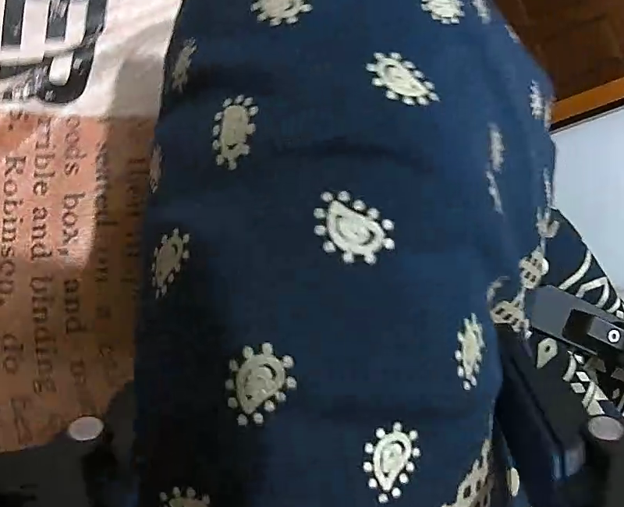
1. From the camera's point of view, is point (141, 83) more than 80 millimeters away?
Yes
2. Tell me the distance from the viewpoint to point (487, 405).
81 millimeters
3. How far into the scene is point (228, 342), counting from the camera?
73 millimeters
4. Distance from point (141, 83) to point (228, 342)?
123 millimeters
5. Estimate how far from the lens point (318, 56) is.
82 millimeters
